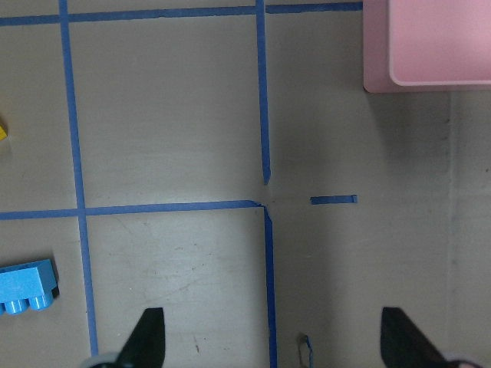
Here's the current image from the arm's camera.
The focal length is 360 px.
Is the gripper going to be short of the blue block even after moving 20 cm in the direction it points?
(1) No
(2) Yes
(2)
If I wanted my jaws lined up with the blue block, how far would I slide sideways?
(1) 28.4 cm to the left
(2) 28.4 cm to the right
(1)
